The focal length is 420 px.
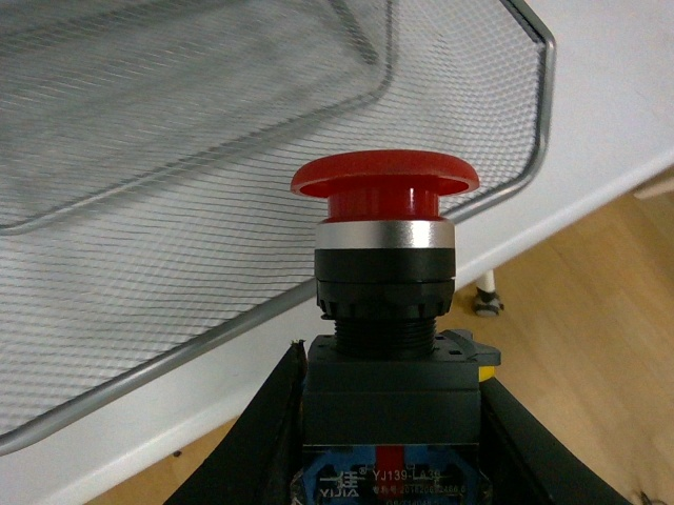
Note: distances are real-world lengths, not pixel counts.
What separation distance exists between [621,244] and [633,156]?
1.009 m

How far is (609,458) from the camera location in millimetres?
927

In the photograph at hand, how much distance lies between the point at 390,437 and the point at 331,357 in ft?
0.058

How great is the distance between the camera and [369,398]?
0.245ft

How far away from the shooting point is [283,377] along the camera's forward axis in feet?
0.282

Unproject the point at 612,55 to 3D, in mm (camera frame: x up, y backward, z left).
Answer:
(169, -346, -229)

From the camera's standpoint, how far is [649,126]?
1.050 feet

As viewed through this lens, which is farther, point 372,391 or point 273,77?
point 273,77

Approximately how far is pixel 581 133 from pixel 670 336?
1.033m

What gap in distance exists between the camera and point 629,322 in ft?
3.467

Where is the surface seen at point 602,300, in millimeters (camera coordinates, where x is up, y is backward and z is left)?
(-108, -1077, -688)

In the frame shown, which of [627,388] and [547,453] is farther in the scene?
[627,388]

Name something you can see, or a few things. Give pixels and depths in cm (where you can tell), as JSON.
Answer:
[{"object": "rack", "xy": [532, 115]}, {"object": "button", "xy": [384, 185], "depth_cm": 7.9}]

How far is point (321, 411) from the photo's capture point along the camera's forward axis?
0.246ft

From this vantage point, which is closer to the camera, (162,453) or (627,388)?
(162,453)

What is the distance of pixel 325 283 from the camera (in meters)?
0.083

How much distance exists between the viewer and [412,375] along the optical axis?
2.99 inches

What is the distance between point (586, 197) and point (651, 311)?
102.8 centimetres
